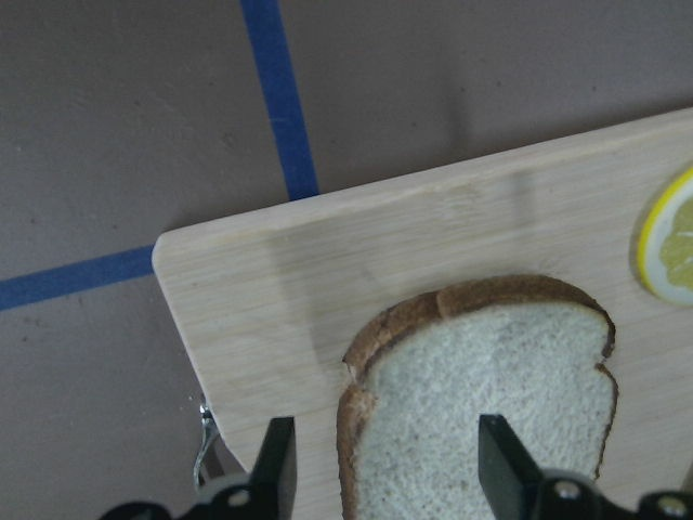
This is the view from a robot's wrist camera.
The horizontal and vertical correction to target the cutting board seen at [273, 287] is 4 cm to the left and 5 cm up.
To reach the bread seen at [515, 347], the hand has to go right.
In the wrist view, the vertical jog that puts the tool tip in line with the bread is 3 cm up.
